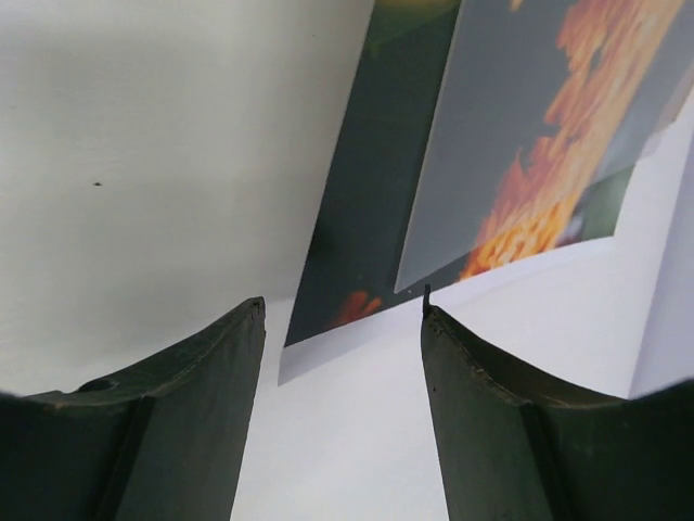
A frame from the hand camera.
Operator: Need depth of the point at (69, 204) from the camera. (in centimetres)
Robot: 13.8
Operator: please estimate depth for the point at (257, 226)
(in centimetres)
Robot: 18.0
Operator: Taking the point at (170, 385) as the reference, how far behind it is the point at (266, 426) in depth? (in centimetres)
Robot: 13.5
Operator: Of the point at (229, 34) and the point at (345, 440), which is a longer way from the camera?
Robot: point at (345, 440)
Operator: Can you tell how far the point at (256, 59) is from the camera? (in centimetres)
Robot: 16.2
